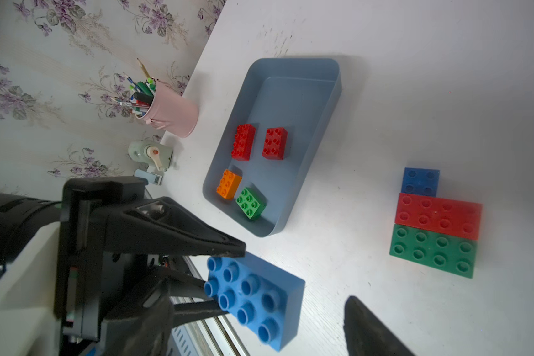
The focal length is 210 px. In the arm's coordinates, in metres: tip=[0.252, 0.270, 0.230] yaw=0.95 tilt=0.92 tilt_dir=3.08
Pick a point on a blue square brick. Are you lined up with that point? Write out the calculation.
Blue square brick: pixel (255, 290)
Spot straight below the gripper: (279, 298)
Offset right in the picture: about -0.015 m
Offset up in the picture: about 0.003 m
Picture right, in the arm's axes = (cos(yaw), sin(yaw)) = (cos(0.95), sin(0.95)) = (0.582, 0.813)
Picture up, in the arm's axes = (-sin(yaw), cos(yaw)) = (-0.813, 0.582)
Move = offset right * picture right + offset up * picture up = -0.015 * (0.582, 0.813) + 0.003 * (-0.813, 0.582) = (-0.011, -0.010) m
Target = tip + move = (0.252, 0.270) + (-0.011, -0.010) = (0.241, 0.260) m
Length of the move = sqrt((-0.011)^2 + (-0.010)^2) = 0.015 m
Lined up (within 0.02 m)? 0.015 < 0.02, so yes
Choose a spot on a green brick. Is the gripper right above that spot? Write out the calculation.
Green brick: pixel (447, 252)
Spot straight below the gripper: (279, 298)
Offset right in the picture: about 0.090 m
Offset up in the picture: about 0.024 m
Picture right, in the arm's axes = (cos(yaw), sin(yaw)) = (cos(0.95), sin(0.95)) = (0.582, 0.813)
Picture up, in the arm's axes = (-sin(yaw), cos(yaw)) = (-0.813, 0.582)
Move = offset right * picture right + offset up * picture up = 0.090 * (0.582, 0.813) + 0.024 * (-0.813, 0.582) = (0.033, 0.087) m
Target = tip + move = (0.252, 0.270) + (0.033, 0.087) = (0.285, 0.357) m
Length of the move = sqrt(0.033^2 + 0.087^2) = 0.093 m
Lined up (within 0.02 m)? 0.093 >= 0.02, so no
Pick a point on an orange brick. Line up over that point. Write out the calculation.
Orange brick: pixel (229, 182)
Spot straight below the gripper: (279, 298)
Offset right in the picture: about -0.199 m
Offset up in the picture: about 0.141 m
Picture right, in the arm's axes = (cos(yaw), sin(yaw)) = (cos(0.95), sin(0.95)) = (0.582, 0.813)
Picture up, in the arm's axes = (-sin(yaw), cos(yaw)) = (-0.813, 0.582)
Move = offset right * picture right + offset up * picture up = -0.199 * (0.582, 0.813) + 0.141 * (-0.813, 0.582) = (-0.230, -0.080) m
Target = tip + move = (0.252, 0.270) + (-0.230, -0.080) = (0.022, 0.190) m
Length of the move = sqrt((-0.230)^2 + (-0.080)^2) = 0.244 m
Lined up before the move (within 0.02 m)? 0.244 >= 0.02, so no
